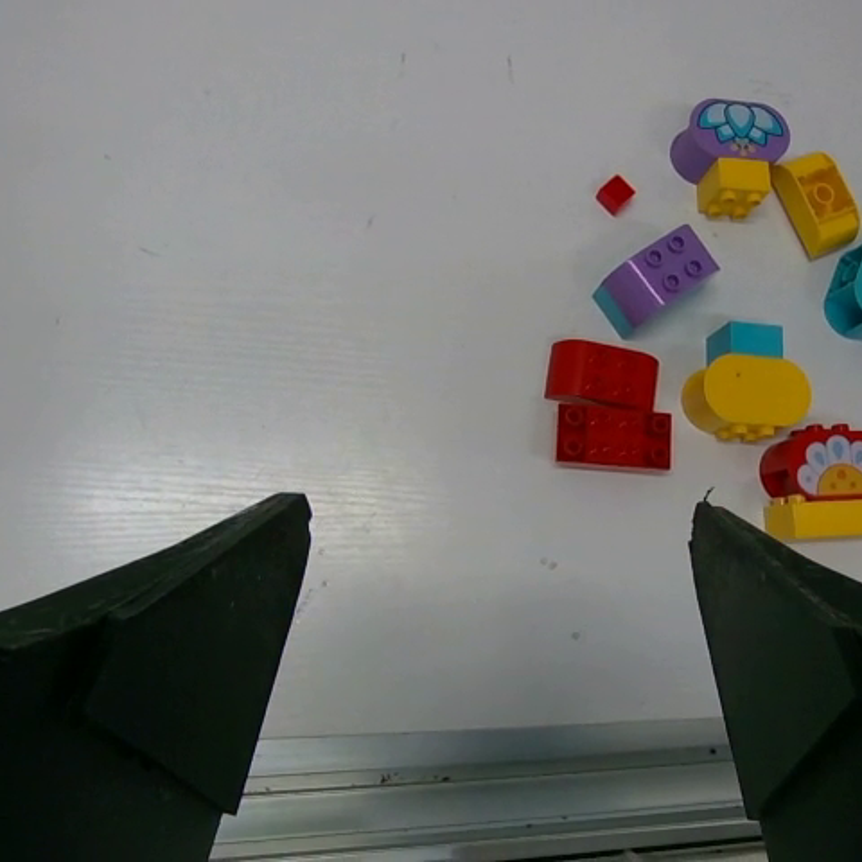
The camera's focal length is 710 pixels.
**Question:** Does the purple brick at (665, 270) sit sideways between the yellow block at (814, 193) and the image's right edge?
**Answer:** no

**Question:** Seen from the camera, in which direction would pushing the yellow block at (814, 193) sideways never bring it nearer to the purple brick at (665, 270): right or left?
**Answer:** right

